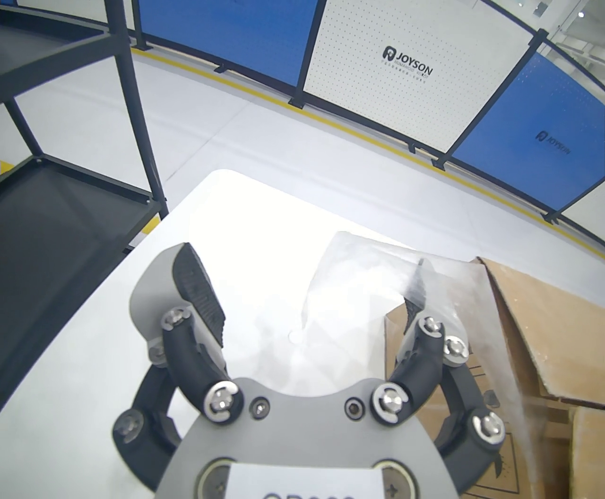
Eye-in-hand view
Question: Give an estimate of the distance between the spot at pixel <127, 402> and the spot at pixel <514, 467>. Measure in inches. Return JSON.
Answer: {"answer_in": 11.9}

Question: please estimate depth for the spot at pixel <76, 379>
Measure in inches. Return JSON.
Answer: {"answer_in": 7.6}

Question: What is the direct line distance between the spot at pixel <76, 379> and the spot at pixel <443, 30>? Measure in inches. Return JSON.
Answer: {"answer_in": 93.7}

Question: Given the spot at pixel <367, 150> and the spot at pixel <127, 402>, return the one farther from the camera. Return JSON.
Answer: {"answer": "spot at pixel <367, 150>"}

